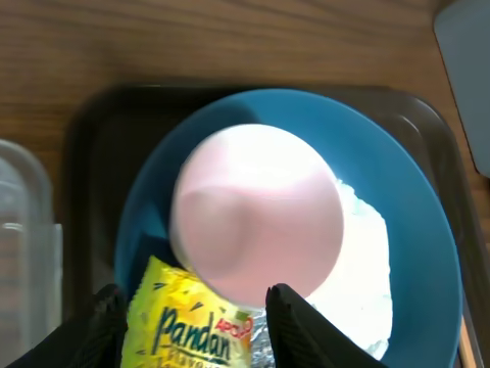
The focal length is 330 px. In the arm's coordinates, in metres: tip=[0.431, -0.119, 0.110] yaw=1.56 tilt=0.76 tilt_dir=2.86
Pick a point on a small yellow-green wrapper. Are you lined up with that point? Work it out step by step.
Small yellow-green wrapper: pixel (180, 332)
Spot straight below the gripper: (159, 290)
Error right in the image ≈ 0.011 m
Error up in the image ≈ -0.020 m
Image right, in the arm's axes = (cos(yaw), sin(yaw)) = (cos(1.56), sin(1.56)) = (0.011, 1.000)
Image up, in the arm's axes = (-sin(yaw), cos(yaw)) = (-1.000, 0.011)
Move = error right * image right + error up * image up = 0.011 * (0.011, 1.000) + (-0.020) * (-1.000, 0.011) = (0.020, 0.011) m
Target = tip + move = (0.431, -0.119) + (0.020, 0.011) = (0.451, -0.108) m
Length of the move = sqrt(0.020^2 + 0.011^2) = 0.023 m
Lined up (within 0.02 m)? 0.023 >= 0.02, so no
